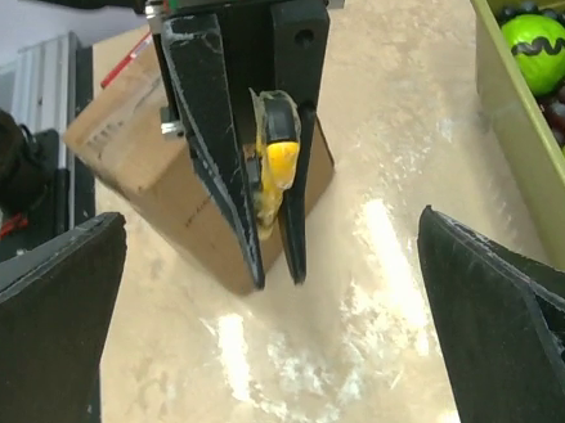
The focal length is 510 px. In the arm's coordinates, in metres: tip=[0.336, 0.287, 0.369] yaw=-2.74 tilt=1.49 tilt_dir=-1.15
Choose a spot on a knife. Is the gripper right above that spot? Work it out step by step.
Knife: pixel (278, 162)
Where the gripper would land: (368, 410)
Offset right in the image ≈ 0.005 m (measured in the arm's xy plane; from this camera angle, the point appears left of the landing spot)
Offset up in the image ≈ 0.014 m
Image right, in the arm's axes = (cos(yaw), sin(yaw)) = (cos(-2.74), sin(-2.74)) = (-0.920, -0.391)
Image up, in the arm's axes = (-sin(yaw), cos(yaw)) = (0.391, -0.920)
Move = offset right * image right + offset up * image up = 0.005 * (-0.920, -0.391) + 0.014 * (0.391, -0.920) = (0.001, -0.015) m
New position = tip + move = (0.336, 0.287) + (0.001, -0.015) = (0.337, 0.272) m
Length of the move = sqrt(0.001^2 + (-0.015)^2) = 0.015 m
Lined up (within 0.02 m)? 0.015 < 0.02, so yes
